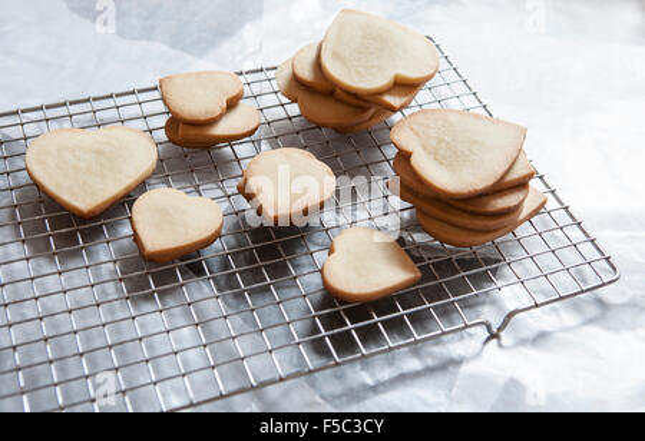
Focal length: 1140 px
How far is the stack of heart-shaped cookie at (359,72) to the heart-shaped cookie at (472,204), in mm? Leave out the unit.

104

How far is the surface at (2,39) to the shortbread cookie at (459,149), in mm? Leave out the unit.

318

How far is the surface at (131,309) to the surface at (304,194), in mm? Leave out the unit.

106

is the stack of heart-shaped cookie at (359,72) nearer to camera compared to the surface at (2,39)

Yep.

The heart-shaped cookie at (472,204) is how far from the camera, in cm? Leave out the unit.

57.9

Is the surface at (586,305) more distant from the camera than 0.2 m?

Yep.

